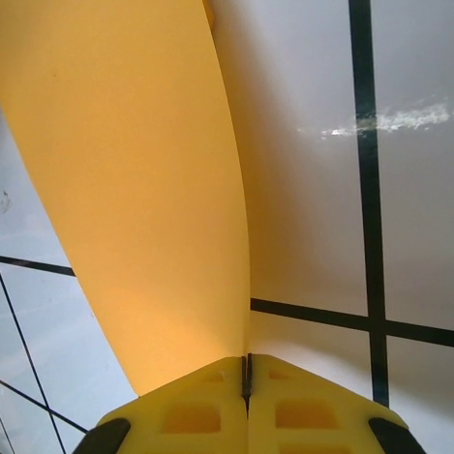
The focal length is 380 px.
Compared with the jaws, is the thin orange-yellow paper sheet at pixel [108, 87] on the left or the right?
left
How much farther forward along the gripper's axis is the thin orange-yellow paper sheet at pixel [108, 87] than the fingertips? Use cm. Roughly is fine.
4
